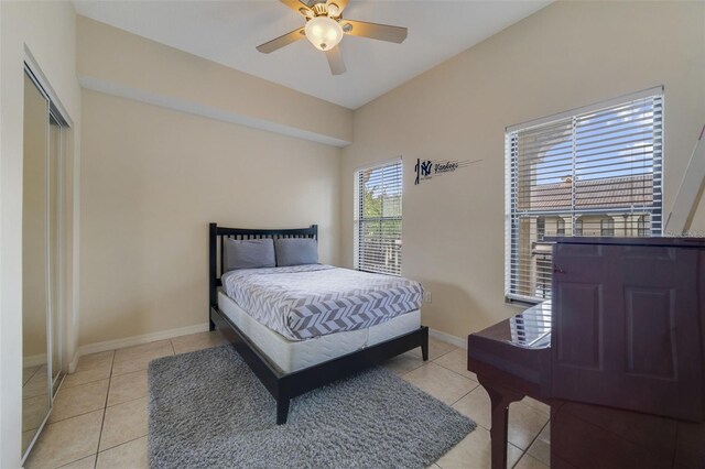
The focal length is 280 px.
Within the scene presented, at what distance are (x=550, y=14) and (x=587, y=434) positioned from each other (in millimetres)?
2862

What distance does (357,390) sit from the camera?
2.06 metres

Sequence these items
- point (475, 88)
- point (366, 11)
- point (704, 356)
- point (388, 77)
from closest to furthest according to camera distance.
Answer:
point (704, 356) < point (366, 11) < point (475, 88) < point (388, 77)

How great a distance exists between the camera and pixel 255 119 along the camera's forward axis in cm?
335

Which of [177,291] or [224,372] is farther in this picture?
[177,291]

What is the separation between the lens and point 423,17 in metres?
2.35

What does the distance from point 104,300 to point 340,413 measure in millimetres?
2586

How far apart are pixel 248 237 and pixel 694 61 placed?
4024 millimetres

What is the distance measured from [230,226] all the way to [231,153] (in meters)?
0.90

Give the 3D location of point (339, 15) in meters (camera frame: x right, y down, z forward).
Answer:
(-0.09, -1.63, 2.09)

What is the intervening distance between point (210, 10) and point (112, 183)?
6.12 feet

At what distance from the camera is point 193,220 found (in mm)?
3223

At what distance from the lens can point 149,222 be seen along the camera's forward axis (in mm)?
2959

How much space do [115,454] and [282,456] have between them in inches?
35.6

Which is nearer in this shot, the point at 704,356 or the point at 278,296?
the point at 704,356

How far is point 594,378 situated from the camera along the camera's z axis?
0.86m

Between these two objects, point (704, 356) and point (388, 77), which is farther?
point (388, 77)

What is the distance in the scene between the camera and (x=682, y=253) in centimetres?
75

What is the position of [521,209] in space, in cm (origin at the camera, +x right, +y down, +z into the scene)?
(149, -22, 247)

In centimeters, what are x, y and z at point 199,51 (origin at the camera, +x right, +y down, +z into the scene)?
(-155, -187, 284)

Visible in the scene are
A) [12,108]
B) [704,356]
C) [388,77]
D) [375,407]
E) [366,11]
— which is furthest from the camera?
[388,77]

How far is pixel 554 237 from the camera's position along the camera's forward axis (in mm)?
913

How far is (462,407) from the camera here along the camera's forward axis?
187 cm
